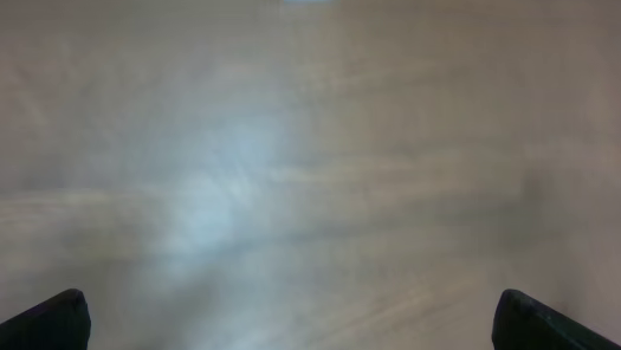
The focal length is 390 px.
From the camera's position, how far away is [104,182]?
36.0 centimetres

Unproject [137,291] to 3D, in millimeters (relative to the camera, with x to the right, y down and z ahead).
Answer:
(-166, 112, 356)

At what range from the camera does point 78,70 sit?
1.206 ft

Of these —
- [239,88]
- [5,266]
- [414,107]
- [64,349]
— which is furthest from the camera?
[414,107]

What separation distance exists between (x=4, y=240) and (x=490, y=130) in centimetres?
57.8

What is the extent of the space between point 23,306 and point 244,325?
0.202 metres

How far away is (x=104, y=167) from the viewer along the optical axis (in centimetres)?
36.3

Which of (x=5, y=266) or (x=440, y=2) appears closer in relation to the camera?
(x=5, y=266)

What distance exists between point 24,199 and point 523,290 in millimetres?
587

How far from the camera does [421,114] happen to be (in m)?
0.507

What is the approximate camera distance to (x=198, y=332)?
0.370 metres

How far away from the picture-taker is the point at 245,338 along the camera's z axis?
1.263ft

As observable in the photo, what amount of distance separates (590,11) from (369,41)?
435mm

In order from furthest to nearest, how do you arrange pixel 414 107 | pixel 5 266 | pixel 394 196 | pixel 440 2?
pixel 440 2, pixel 414 107, pixel 394 196, pixel 5 266

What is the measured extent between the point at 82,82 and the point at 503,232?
0.534 metres

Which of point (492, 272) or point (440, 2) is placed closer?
point (492, 272)

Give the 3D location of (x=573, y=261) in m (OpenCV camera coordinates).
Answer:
(0.366, 0.122, 0.558)

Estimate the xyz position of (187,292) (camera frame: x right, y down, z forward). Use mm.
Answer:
(-122, 117, 372)

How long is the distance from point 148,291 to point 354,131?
0.286 m

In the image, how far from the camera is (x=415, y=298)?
1.513 ft

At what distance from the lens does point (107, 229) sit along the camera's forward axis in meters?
0.355

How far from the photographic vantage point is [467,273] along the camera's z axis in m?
0.493

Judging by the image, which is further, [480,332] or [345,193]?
[345,193]
